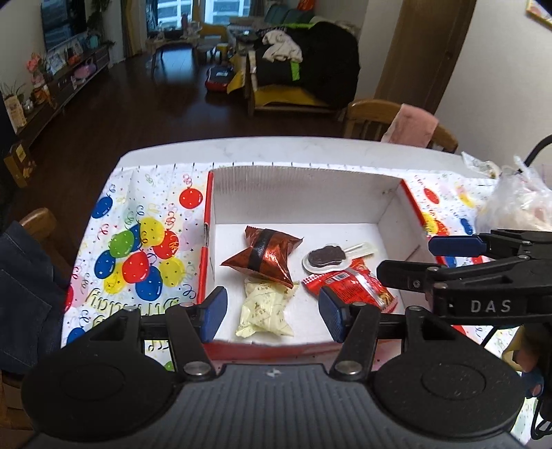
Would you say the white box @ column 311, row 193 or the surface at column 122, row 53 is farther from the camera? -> The surface at column 122, row 53.
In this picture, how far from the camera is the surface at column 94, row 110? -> About 2.000 m.
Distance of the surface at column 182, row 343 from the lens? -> About 0.071 m.
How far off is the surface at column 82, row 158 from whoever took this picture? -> About 1.537 m.
